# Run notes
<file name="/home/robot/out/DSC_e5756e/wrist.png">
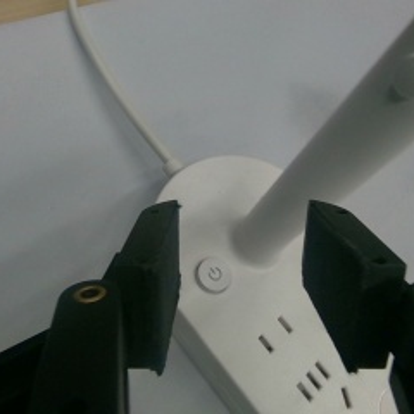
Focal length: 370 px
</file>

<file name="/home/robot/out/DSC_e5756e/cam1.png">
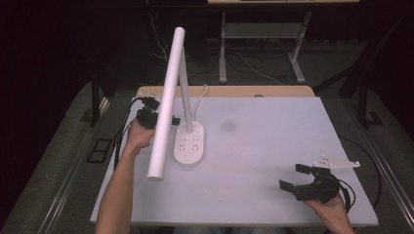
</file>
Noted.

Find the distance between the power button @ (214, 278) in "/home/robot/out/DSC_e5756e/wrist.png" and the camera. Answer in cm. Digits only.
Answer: 16.2
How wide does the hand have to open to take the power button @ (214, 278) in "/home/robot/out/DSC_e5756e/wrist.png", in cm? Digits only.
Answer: 1.5
